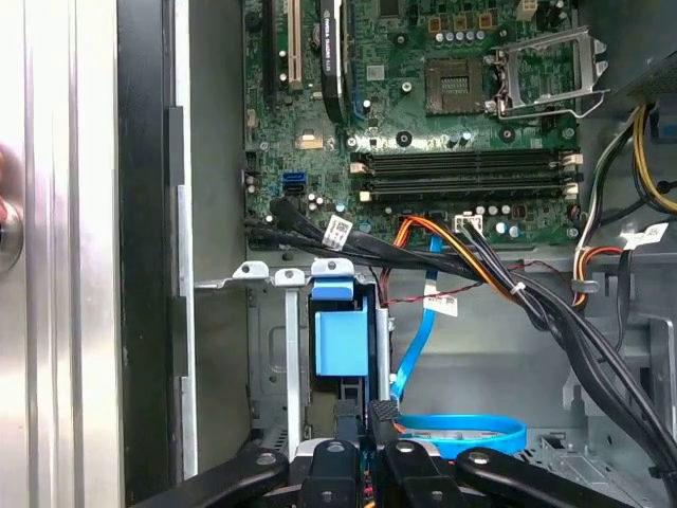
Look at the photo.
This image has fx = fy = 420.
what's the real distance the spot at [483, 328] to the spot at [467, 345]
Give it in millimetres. Approximately 18 mm.
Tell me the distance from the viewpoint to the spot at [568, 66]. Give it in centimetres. Approximately 30.1 cm.
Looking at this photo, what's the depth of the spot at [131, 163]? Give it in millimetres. Approximately 162 mm.
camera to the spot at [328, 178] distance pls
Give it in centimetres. Approximately 31.4 cm.
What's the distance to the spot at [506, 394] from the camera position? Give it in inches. Approximately 12.6 in.
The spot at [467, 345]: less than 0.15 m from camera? No.
